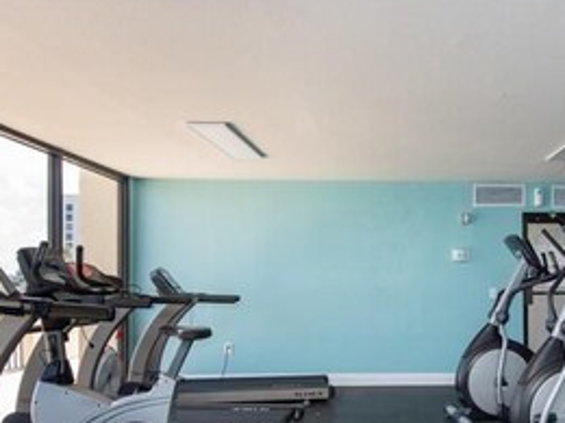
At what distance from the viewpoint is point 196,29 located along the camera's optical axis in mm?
2805

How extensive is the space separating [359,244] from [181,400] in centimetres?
253

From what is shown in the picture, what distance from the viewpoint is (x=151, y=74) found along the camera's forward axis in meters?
3.46

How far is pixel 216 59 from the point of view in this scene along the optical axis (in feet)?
10.3

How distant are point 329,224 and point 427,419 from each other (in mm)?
2624

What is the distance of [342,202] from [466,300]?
73.6 inches

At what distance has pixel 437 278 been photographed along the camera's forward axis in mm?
5977

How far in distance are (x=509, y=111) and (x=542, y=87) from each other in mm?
464

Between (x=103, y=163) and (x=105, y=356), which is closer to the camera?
(x=105, y=356)

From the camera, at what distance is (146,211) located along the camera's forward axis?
6.71 metres

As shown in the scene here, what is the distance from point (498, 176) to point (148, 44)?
13.5 feet

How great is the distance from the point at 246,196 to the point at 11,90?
9.57 feet

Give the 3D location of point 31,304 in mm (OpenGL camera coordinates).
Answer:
(-1126, -471, -2827)

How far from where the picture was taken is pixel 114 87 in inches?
147

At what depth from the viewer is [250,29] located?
8.98ft

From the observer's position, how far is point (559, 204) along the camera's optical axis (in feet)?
19.0

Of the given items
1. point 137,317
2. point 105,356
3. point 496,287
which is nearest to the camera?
point 105,356

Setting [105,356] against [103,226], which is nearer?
[105,356]

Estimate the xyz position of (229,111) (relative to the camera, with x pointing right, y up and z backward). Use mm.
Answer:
(-301, 669, -4011)

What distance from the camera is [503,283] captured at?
5.74 m

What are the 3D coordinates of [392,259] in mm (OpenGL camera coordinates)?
(1343, -580, -6119)

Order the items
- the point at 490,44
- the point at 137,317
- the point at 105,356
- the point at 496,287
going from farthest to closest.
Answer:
the point at 137,317 → the point at 496,287 → the point at 105,356 → the point at 490,44

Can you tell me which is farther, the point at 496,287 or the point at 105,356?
the point at 496,287
